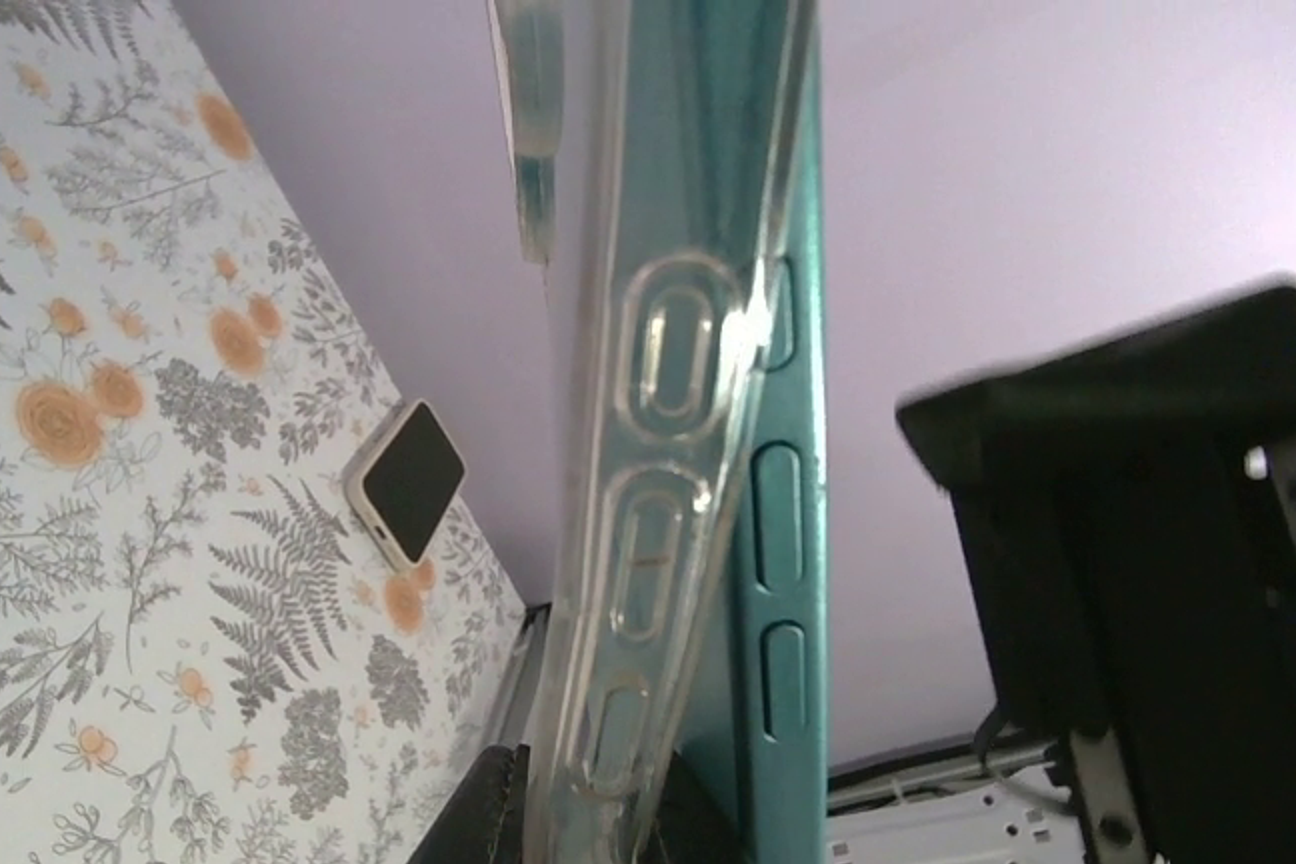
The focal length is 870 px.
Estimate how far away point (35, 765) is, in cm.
31.9
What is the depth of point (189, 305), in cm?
48.6
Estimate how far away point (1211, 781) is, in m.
0.16
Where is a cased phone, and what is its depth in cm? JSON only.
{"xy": [405, 475], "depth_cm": 61.2}
